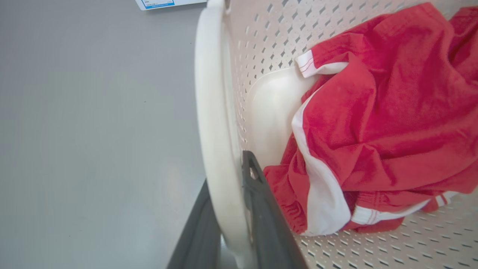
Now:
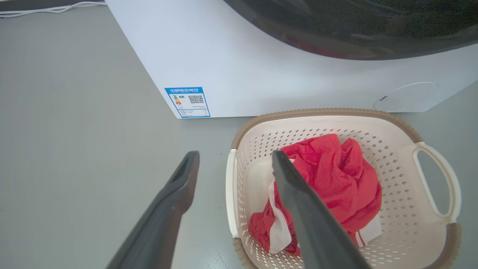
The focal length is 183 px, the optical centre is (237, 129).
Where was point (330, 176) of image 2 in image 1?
[421, 91]
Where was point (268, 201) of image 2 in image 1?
[291, 146]
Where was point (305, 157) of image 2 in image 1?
[362, 58]
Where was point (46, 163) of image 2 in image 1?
out of view
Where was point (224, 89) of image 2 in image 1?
out of view
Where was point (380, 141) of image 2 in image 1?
out of view
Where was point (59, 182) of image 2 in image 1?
out of view
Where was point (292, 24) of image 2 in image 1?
out of view
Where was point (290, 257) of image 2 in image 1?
[340, 240]
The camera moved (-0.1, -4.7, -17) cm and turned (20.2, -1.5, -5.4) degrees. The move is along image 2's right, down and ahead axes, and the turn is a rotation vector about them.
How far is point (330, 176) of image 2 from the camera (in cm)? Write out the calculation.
Match in image 1: (421, 91)
Lens distortion: too large to triangulate
Estimated depth ≈ 31.1 cm
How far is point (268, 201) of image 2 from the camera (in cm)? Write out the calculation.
Match in image 1: (291, 146)
Lens distortion: small
Without the rotation = (291, 146) rotated by (-20.2, 1.5, 5.4) degrees = (297, 223)
Shift in x = 297 - 268 = 29 px
Pixels from centre = 297 - 237 = 60 px
Depth = (focal length * move right - pixels from centre * move ahead) / shift = (183 * (-0.1) - 60 * (-17)) / 29 = (-18.3 - (-1020)) / 29 = 1001.7 / 29 = 34.5 cm
